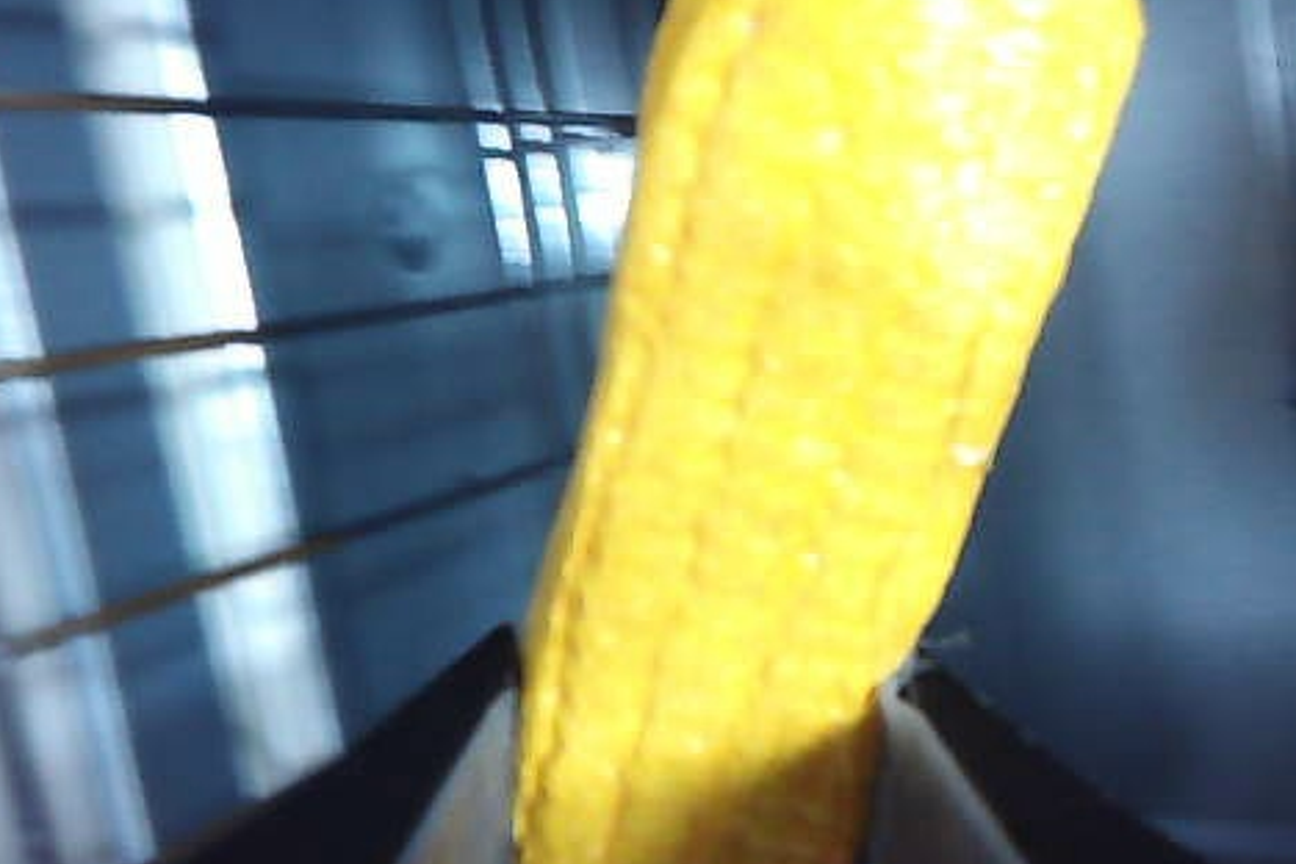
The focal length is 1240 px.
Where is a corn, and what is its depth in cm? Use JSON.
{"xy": [893, 59], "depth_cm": 9.3}
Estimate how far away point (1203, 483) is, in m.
0.306
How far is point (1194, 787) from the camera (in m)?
0.329
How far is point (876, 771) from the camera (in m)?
0.115
